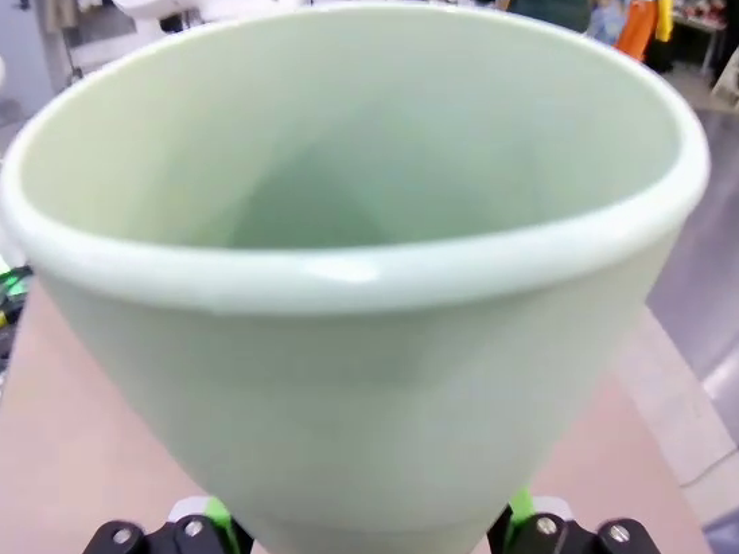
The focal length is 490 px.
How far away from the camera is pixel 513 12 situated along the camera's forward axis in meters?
1.501

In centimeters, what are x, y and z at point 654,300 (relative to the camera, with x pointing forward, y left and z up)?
(168.1, -111.3, -7.5)

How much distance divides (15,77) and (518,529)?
4210mm

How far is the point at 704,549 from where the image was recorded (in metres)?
0.283

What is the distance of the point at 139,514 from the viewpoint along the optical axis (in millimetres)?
312

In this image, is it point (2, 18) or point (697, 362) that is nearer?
point (697, 362)

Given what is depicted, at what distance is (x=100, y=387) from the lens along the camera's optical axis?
1.292ft

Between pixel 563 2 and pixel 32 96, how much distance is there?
144.36 inches

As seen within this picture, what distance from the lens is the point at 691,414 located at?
1.307 m

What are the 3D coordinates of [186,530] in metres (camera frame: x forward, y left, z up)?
(0.093, 0.041, -0.056)

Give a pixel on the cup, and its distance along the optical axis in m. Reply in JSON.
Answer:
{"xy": [361, 277], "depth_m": 0.042}

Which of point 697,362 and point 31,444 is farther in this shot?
point 697,362

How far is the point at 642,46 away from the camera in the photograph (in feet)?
6.778

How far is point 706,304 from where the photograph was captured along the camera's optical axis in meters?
1.672

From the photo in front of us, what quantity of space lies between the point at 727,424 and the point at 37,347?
1814 millimetres

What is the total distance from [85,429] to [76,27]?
13.107 ft

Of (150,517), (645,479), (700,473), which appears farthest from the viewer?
(700,473)

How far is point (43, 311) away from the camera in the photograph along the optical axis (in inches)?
18.20
